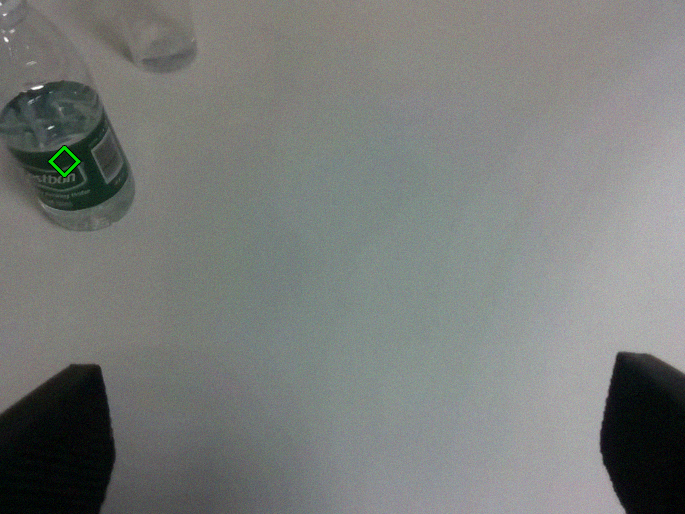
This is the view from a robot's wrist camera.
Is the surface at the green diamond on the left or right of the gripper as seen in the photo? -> Left.
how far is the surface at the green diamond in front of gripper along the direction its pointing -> ~10.4 inches.
